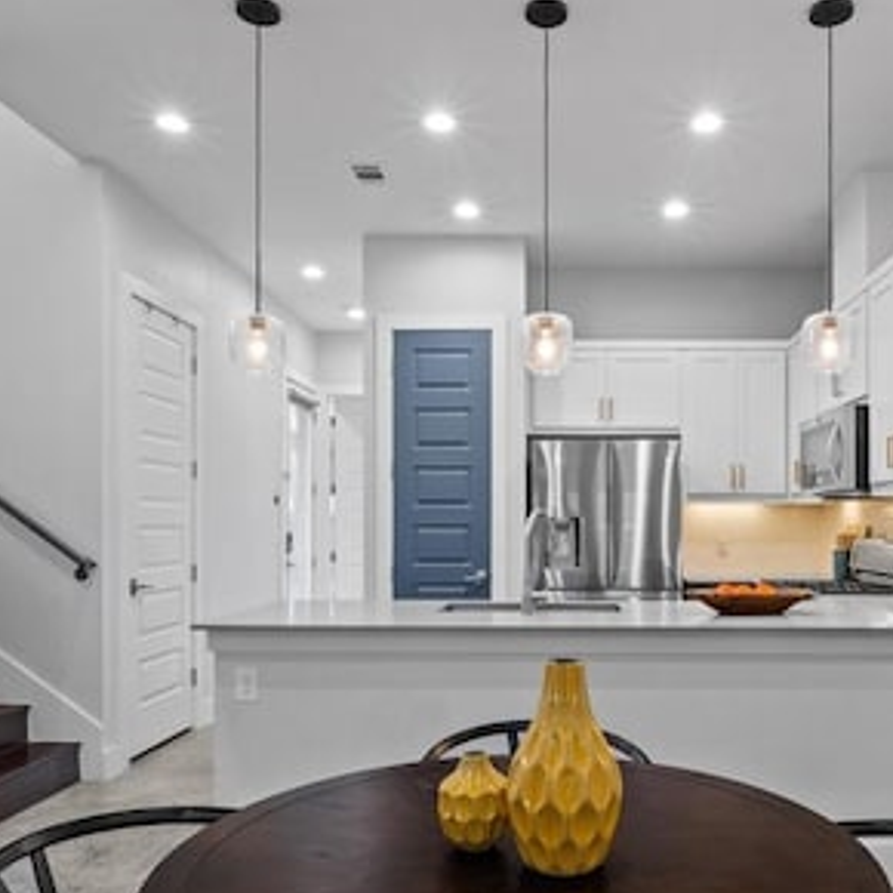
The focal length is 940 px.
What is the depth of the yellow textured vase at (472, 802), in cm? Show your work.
Endpoints: (472, 751), (472, 853)
Real size ≈ 14.9 cm
Apparent size = 853 − 751 = 102 px
Distance from the camera = focal length × real size ÷ apparent size = 940 × 14.9 ÷ 102 = 137.3 cm
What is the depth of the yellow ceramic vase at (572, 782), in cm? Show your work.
Endpoints: (565, 658), (564, 878)
Real size ≈ 29.7 cm
Apparent size = √((565 − 564)² + (878 − 658)²) = 220 px
Distance from the camera = focal length × real size ÷ apparent size = 940 × 29.7 ÷ 220 = 126.9 cm
